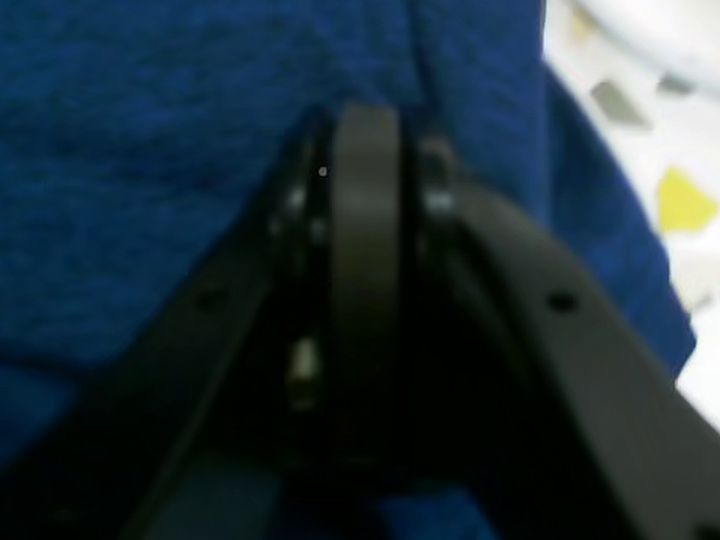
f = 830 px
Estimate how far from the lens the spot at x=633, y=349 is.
7.6 centimeters
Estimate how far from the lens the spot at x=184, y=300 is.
8.4 centimeters
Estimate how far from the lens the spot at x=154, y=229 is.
13.1 centimeters
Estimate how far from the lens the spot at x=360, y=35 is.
12.4 centimeters
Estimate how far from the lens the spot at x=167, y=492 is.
6.2 centimeters
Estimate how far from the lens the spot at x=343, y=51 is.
12.5 centimeters
